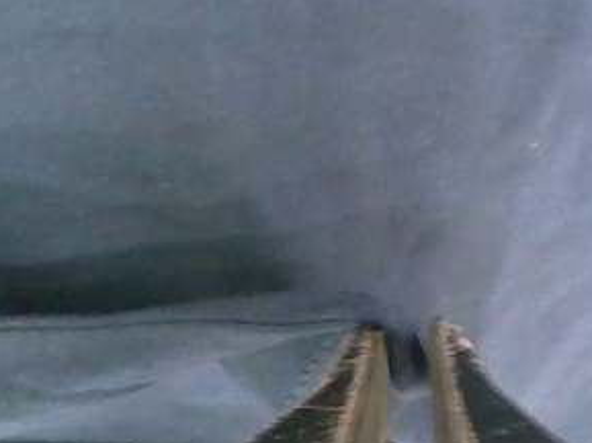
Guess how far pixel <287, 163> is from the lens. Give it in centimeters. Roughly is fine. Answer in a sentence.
It's 15 centimeters away.
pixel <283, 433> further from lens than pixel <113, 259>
No
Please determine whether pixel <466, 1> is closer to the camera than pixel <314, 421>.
No
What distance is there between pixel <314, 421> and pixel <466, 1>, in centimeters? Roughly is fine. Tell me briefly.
~8 centimeters
